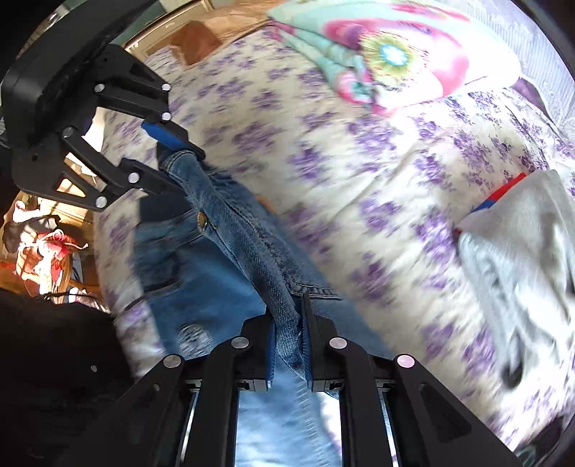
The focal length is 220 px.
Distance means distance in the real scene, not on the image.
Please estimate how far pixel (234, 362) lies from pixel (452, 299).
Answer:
23.2cm
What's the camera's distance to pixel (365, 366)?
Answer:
6.4cm
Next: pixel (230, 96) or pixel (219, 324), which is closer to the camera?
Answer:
pixel (219, 324)
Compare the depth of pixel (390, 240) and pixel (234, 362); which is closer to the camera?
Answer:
pixel (234, 362)
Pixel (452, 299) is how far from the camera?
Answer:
18.7cm
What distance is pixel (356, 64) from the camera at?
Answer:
21.2cm
